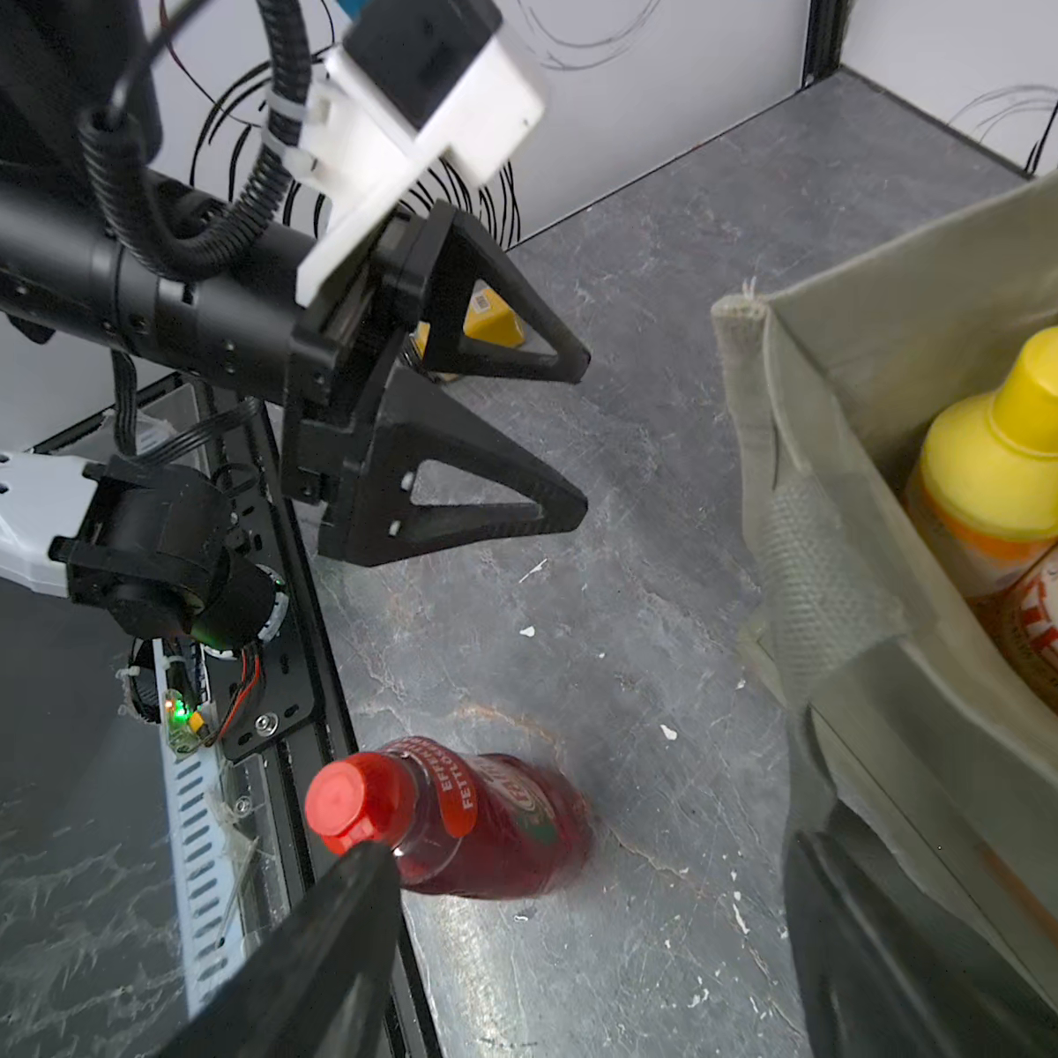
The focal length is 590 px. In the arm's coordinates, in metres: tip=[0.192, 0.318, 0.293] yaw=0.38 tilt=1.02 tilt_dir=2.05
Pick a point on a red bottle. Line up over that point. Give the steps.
Red bottle: pixel (480, 824)
Going straight down, the gripper lands at: (672, 902)
Gap right in the picture ~ -0.064 m
Gap up in the picture ~ 0.020 m
Picture right, in the arm's axes = (cos(yaw), sin(yaw)) = (cos(0.38), sin(0.38)) = (0.929, 0.371)
Picture up, in the arm's axes = (-sin(yaw), cos(yaw)) = (-0.371, 0.929)
Move = gap right * picture right + gap up * picture up = -0.064 * (0.929, 0.371) + 0.020 * (-0.371, 0.929) = (-0.067, -0.005) m
New position = tip + move = (0.192, 0.318) + (-0.067, -0.005) = (0.125, 0.313) m
Length of the move = sqrt((-0.067)**2 + (-0.005)**2) = 0.067 m
Lined up already (within 0.02 m)? 0.067 >= 0.02, so no
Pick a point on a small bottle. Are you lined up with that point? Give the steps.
Small bottle: pixel (1003, 487)
Going straight down, the gripper lands at: (672, 902)
Gap right in the picture ~ 0.123 m
Gap up in the picture ~ 0.105 m
Picture right, in the arm's axes = (cos(yaw), sin(yaw)) = (cos(0.38), sin(0.38)) = (0.929, 0.371)
Picture up, in the arm's axes = (-sin(yaw), cos(yaw)) = (-0.371, 0.929)
Move = gap right * picture right + gap up * picture up = 0.123 * (0.929, 0.371) + 0.105 * (-0.371, 0.929) = (0.075, 0.143) m
New position = tip + move = (0.192, 0.318) + (0.075, 0.143) = (0.267, 0.461) m
Length of the move = sqrt(0.075**2 + 0.143**2) = 0.161 m
Lined up (within 0.02 m)? 0.161 >= 0.02, so no
